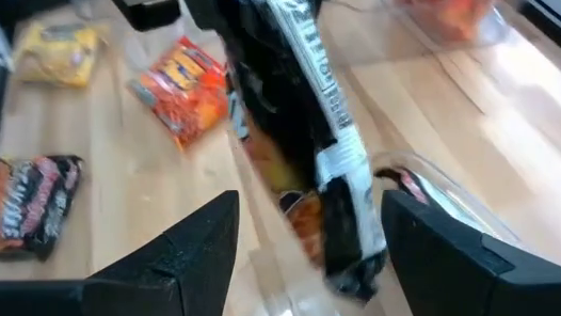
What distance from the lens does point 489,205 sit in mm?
327

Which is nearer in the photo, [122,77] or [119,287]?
[119,287]

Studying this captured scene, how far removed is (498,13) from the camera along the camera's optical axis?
0.400 meters

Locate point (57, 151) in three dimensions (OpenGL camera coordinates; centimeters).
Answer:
(-29.7, 0.9, -46.5)

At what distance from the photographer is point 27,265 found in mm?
389

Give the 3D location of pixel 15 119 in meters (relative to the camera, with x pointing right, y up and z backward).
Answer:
(-0.388, 0.057, -0.512)

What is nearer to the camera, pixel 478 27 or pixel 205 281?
pixel 205 281

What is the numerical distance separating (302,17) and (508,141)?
337mm

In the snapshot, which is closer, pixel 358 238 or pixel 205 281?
pixel 205 281

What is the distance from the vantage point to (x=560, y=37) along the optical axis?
0.395 metres

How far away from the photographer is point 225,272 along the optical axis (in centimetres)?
9.2

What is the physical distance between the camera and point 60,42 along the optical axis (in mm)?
525

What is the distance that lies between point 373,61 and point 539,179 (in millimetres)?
222

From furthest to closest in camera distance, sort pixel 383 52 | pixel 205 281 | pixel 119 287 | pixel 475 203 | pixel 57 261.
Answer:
pixel 383 52 → pixel 57 261 → pixel 475 203 → pixel 205 281 → pixel 119 287

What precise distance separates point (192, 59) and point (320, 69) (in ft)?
1.245

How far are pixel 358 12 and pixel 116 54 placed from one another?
37.2cm

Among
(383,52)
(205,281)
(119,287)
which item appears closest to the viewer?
(119,287)

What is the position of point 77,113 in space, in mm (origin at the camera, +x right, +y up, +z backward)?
(-287, 63, -493)

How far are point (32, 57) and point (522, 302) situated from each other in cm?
65.5

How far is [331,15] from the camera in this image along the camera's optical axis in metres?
0.494

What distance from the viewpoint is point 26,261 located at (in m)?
0.391

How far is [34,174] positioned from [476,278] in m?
0.474

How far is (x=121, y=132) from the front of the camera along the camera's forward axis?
460 millimetres
